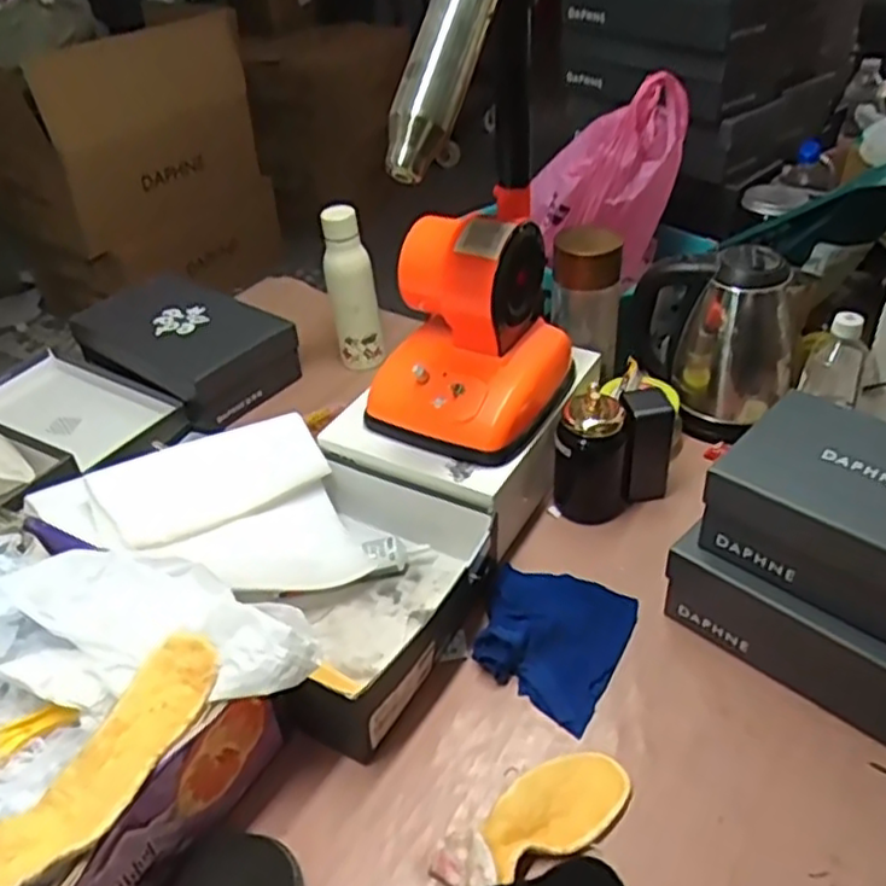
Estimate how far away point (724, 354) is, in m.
0.95
